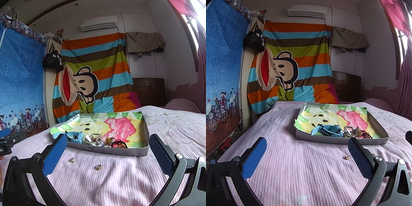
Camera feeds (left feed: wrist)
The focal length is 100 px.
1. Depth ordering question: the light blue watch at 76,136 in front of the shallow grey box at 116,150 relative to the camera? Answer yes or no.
No
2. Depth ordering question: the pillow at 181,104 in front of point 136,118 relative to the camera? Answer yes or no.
No
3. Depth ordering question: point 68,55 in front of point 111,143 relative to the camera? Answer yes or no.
No
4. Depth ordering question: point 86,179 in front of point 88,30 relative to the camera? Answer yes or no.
Yes
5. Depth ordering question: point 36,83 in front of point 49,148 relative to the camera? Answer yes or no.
No
